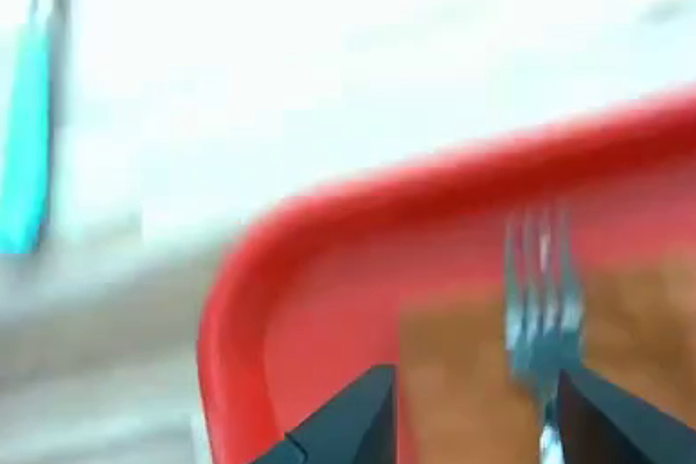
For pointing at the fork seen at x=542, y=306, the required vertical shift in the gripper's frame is down.
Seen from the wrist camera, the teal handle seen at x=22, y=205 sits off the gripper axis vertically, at 0.001 metres up.
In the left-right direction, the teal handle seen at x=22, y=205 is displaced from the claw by 0.207 metres to the left.
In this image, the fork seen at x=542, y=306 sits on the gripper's right.
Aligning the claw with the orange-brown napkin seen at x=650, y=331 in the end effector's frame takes 0.072 metres to the right and 0.033 metres down.
